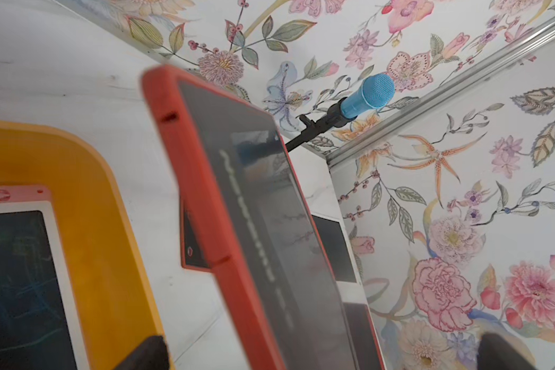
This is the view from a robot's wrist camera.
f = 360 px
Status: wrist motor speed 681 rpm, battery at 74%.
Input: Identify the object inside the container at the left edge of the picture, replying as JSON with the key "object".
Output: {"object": "flat tablet-like device with a dark screen and a white and pink frame"}
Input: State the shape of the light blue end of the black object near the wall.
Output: Roughly cylindrical.
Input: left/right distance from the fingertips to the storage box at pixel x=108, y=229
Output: Left by 193 mm.
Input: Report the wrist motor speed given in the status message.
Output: The wrist motor speed is 681 rpm.
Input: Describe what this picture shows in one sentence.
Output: A dark-screened tablet-like device with a red-orange frame is seen close up over a white surface, with a yellow tray on the left, a blue-tipped black object behind it and floral-patterned walls around.
